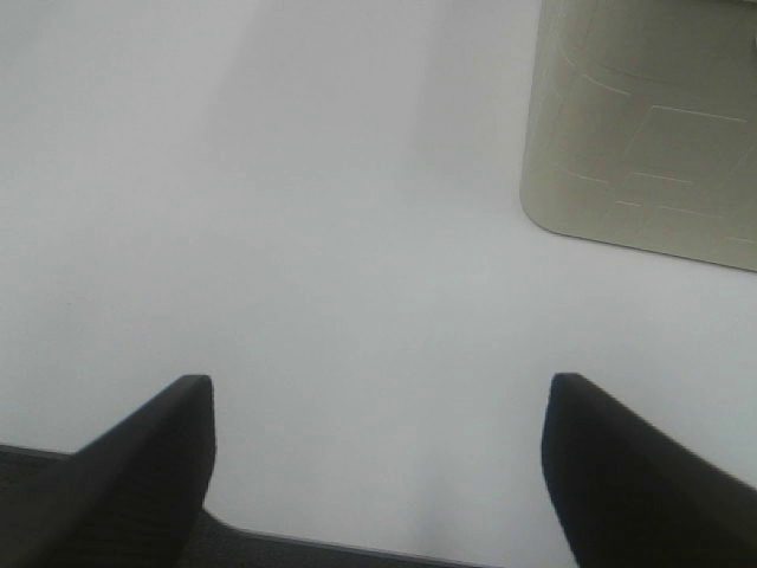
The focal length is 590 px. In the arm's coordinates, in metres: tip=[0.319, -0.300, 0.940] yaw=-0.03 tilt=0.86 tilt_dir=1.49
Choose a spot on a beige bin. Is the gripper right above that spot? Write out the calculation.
Beige bin: at (645, 130)
Spot straight below the gripper: (345, 515)
Error right in the image ≈ 0.138 m
Error up in the image ≈ 0.164 m
Image right, in the arm's axes = (cos(yaw), sin(yaw)) = (cos(-0.03), sin(-0.03)) = (1.000, -0.030)
Image up, in the arm's axes = (-sin(yaw), cos(yaw)) = (0.030, 1.000)
Move = error right × image right + error up × image up = 0.138 × (1.000, -0.030) + 0.164 × (0.030, 1.000) = (0.143, 0.160) m
Goal = tip + move = (0.319, -0.300) + (0.143, 0.160) = (0.462, -0.140) m
Distance to move = √(0.143² + 0.160²) = 0.215 m
Lined up (within 0.02 m)? 0.215 ≥ 0.02, so no
